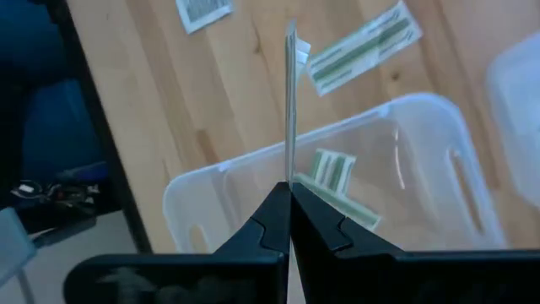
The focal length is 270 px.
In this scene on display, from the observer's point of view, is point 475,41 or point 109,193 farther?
point 109,193

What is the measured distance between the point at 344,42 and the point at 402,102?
6.8 centimetres

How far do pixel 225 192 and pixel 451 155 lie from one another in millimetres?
200

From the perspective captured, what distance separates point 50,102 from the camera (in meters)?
0.534

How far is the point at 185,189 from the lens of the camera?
0.927 ft

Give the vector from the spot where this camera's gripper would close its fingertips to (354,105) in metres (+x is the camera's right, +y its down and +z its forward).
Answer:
(0.062, -0.056, 0.123)

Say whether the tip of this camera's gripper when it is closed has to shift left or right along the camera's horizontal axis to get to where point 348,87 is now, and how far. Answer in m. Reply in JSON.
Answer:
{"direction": "right", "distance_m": 0.057}

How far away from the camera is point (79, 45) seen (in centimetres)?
29.3

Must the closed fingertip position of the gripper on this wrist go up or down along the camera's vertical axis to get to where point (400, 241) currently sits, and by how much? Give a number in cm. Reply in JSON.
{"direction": "down", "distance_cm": 6.0}

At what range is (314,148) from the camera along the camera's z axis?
24.4 centimetres

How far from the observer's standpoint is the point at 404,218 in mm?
233

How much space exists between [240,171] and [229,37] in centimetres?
12.4

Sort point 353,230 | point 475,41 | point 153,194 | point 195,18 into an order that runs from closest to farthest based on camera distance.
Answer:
point 353,230 < point 475,41 < point 195,18 < point 153,194

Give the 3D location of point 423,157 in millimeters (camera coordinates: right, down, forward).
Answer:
(127, 6, 224)

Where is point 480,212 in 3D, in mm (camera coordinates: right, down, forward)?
(170, 50, 218)

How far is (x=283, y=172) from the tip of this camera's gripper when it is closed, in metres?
0.145

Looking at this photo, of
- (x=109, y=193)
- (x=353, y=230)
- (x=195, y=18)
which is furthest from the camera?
(x=109, y=193)

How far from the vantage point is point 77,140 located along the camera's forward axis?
1.774 ft

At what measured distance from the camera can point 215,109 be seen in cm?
26.4

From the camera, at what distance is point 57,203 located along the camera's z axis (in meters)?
0.594

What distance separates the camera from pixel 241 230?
0.222 ft

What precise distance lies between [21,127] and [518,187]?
0.744m

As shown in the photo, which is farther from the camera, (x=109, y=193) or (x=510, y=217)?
(x=109, y=193)

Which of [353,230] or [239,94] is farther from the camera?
[239,94]

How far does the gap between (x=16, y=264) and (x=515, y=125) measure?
69.5cm

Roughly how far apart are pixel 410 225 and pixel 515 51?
15.3 cm

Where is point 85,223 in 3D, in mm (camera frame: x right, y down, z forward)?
(-454, 183, 675)
